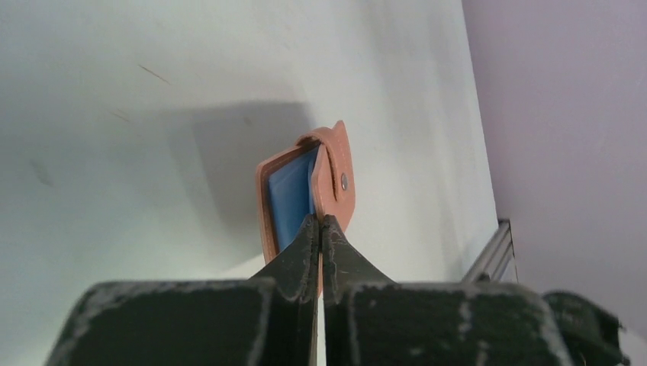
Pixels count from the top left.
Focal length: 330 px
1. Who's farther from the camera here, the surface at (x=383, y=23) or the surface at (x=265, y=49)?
surface at (x=383, y=23)
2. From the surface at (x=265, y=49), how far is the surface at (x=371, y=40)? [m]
0.151
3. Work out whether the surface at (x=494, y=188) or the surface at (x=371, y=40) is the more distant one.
surface at (x=494, y=188)
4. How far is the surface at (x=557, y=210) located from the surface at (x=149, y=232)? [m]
0.703
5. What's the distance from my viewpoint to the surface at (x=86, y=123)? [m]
0.140
